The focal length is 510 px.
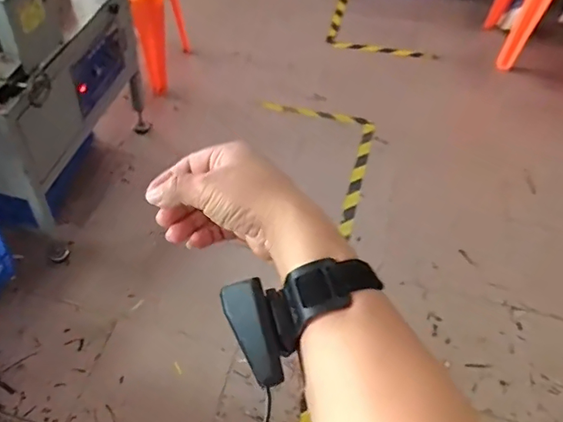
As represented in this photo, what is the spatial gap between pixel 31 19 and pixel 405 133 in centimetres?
145.9

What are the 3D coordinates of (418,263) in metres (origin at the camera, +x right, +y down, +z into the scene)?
(0.443, 0.179, 1.751)

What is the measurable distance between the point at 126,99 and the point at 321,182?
88.4cm

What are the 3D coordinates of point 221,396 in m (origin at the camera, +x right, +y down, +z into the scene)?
(-0.164, 0.518, 1.359)

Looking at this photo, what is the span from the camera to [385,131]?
2.169 m

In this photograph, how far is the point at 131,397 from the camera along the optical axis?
1332 millimetres

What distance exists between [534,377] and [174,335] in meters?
1.033

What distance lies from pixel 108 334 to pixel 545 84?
219.3 cm

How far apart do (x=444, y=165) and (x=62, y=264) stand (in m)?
1.480

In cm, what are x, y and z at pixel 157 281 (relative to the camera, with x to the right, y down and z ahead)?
(-40.1, 22.8, 158.6)

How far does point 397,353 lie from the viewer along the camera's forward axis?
0.935ft

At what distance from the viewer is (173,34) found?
2290 millimetres

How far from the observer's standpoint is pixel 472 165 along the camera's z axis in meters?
2.120

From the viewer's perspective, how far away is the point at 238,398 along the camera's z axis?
4.462 feet

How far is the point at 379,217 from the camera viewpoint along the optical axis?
187.1cm

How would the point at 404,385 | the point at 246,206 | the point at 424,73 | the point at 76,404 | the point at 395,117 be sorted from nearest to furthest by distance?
the point at 404,385
the point at 246,206
the point at 76,404
the point at 395,117
the point at 424,73

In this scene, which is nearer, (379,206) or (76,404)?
(76,404)

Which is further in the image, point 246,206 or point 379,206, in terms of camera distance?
point 379,206

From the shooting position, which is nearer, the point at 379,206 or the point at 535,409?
the point at 535,409

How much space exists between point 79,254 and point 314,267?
1.528 metres

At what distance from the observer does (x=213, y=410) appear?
1.336m

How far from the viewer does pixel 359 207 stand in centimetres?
189.6

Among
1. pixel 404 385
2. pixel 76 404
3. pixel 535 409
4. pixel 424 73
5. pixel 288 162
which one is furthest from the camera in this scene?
pixel 424 73
